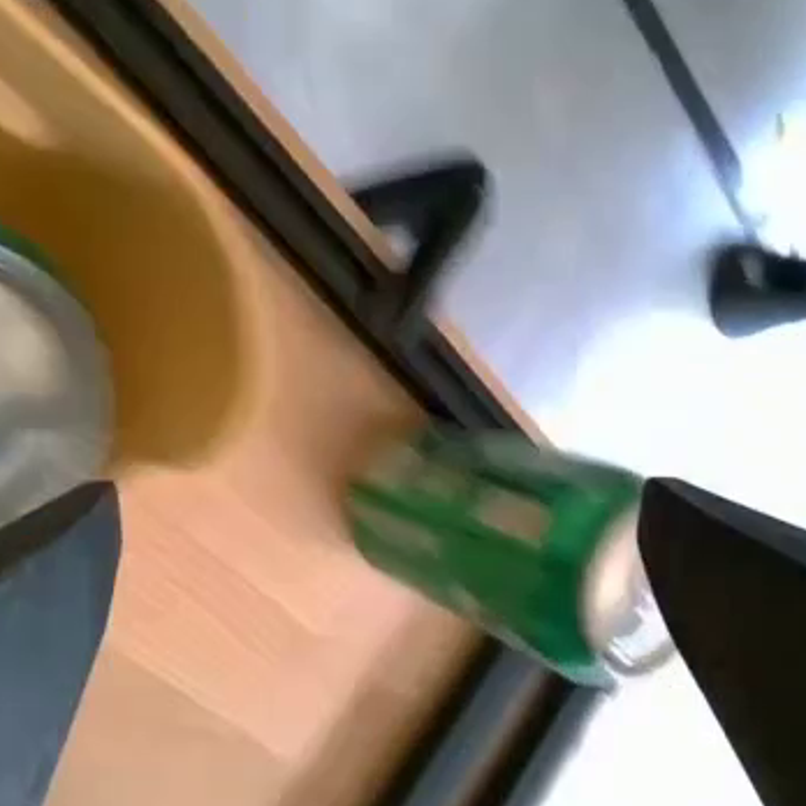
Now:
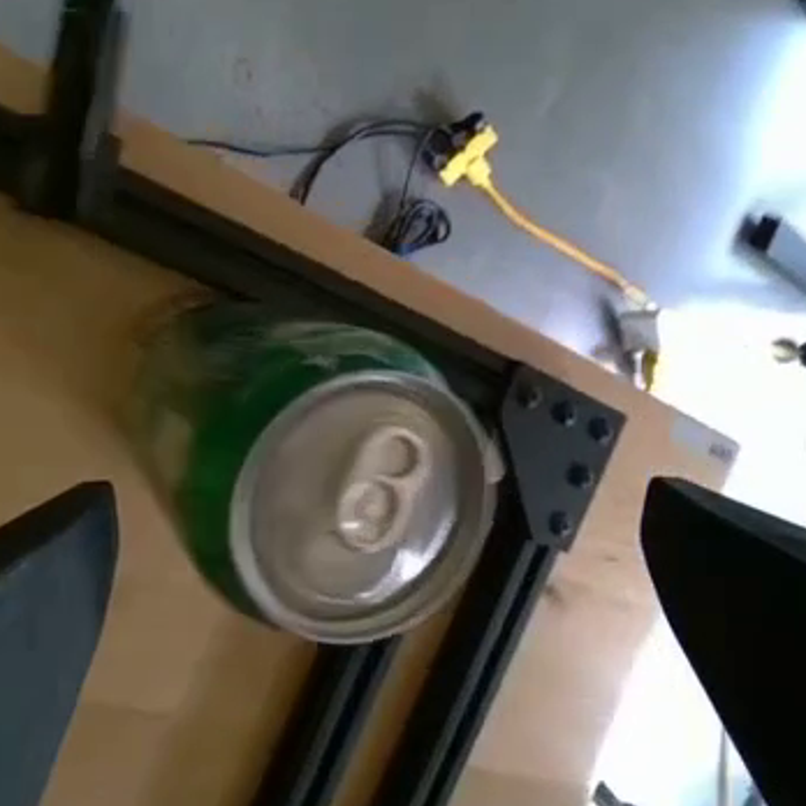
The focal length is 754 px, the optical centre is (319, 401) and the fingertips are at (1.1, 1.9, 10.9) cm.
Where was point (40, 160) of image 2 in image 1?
[390, 309]
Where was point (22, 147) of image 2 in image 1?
[377, 295]
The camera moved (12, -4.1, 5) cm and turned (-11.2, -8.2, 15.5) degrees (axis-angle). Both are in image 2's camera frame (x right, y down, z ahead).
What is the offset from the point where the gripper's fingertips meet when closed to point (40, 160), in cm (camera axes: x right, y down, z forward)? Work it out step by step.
Same point in image 1: (390, 309)
Lens distortion: small
Without the rotation = (390, 309) rotated by (11.2, 8.2, -15.5) degrees = (456, 119)
Disparity in x = 456 - 40 = 416 px
Pixels from centre = 456 - 319 = 137 px
Depth = (focal length · move right - pixels from centre · move ahead) / disparity = (754 · 12 - 137 · 5) / 416 = (9048 - 685) / 416 = 8363 / 416 = 20.1 cm
Right of the camera = (x - centre x) · depth / focal length = (40 - 319) · 20.1 / 754 = -7.4 cm
Down from the camera = (y - centre y) · depth / focal length = (160 - 401) · 20.1 / 754 = -6.4 cm
From the fingertips = (right, down, depth) - fingertips = (-7.4, -6.4, 20.1) - (1.1, 1.9, 10.9) = (-8.5, -8.3, 9.2) cm
Would closing now pinch that exact spot? no
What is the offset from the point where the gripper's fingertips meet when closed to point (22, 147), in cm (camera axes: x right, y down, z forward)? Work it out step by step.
Same point in image 1: (377, 295)
Lens distortion: small
Without the rotation = (377, 295) rotated by (11.2, 8.2, -15.5) degrees = (439, 108)
Disparity in x = 439 - 22 = 417 px
Pixels from centre = 439 - 319 = 120 px
Depth = (focal length · move right - pixels from centre · move ahead) / disparity = (754 · 12 - 120 · 5) / 417 = (9048 - 600) / 417 = 8448 / 417 = 20.3 cm
Right of the camera = (x - centre x) · depth / focal length = (22 - 319) · 20.3 / 754 = -8.0 cm
Down from the camera = (y - centre y) · depth / focal length = (147 - 401) · 20.3 / 754 = -6.8 cm
From the fingertips = (right, down, depth) - fingertips = (-8.0, -6.8, 20.3) - (1.1, 1.9, 10.9) = (-9.1, -8.7, 9.4) cm
Would closing now pinch that exact spot? no
